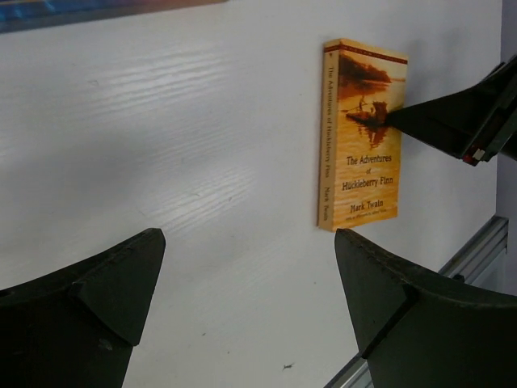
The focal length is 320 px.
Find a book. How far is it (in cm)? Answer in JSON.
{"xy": [363, 74], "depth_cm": 29.3}
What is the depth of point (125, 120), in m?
0.199
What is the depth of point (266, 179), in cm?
27.1
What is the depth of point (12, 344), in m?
0.060
